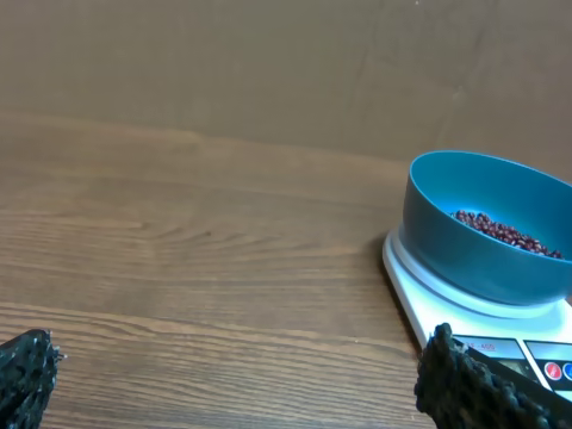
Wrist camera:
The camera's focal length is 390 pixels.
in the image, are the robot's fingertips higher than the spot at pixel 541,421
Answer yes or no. yes
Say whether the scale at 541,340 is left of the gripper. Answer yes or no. no
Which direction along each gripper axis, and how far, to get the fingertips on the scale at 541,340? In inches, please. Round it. 9 in right, 6 in down, 6 in forward
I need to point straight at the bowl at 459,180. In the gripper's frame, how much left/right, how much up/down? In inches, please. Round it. 9 in right, 3 in down
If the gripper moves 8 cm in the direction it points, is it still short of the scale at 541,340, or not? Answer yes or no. yes
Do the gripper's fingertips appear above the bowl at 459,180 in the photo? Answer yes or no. no
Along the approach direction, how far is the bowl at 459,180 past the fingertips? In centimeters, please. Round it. around 30 cm
